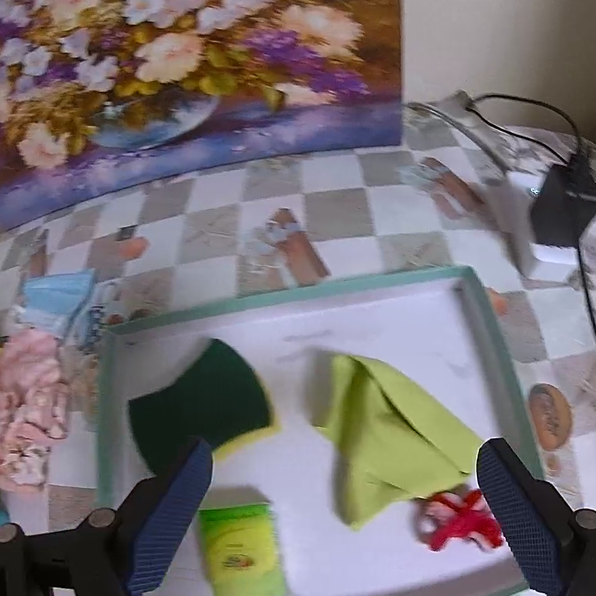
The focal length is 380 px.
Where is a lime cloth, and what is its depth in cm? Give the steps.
Position in the image: (403, 447)
Edge pixels: (357, 356), (419, 497)
Span in the image = √((419 - 357)² + (497 - 356)²) = 154 px
Physical span ≈ 10.0 cm
Depth = focal length · physical span / span in the image = 380 · 10.0 / 154 = 24.7 cm
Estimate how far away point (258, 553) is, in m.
0.198
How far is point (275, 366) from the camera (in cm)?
27.5
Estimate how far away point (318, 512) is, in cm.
22.9
